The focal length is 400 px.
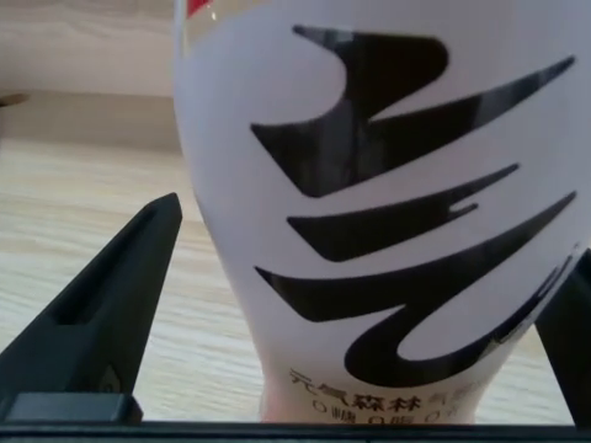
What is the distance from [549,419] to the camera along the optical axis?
0.162 metres

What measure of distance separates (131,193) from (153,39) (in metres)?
0.218

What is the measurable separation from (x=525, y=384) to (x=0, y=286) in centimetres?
29.0

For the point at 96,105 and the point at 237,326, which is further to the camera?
the point at 96,105

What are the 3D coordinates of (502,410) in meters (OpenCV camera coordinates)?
(0.088, 0.080, 0.166)

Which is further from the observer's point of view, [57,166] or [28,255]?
[57,166]

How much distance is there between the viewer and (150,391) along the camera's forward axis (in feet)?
0.606

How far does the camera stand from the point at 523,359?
0.184 metres

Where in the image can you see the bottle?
(411, 185)

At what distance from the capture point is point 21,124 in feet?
1.497

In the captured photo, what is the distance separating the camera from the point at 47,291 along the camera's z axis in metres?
0.241

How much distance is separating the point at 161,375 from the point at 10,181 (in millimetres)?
267

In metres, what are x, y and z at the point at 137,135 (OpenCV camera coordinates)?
(-0.158, -0.086, 0.412)

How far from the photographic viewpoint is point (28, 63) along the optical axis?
51.1cm

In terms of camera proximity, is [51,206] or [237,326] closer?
[237,326]

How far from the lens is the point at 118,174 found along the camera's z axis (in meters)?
0.350

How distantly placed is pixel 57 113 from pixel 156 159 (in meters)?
0.199

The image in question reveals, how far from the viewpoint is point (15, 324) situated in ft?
0.731
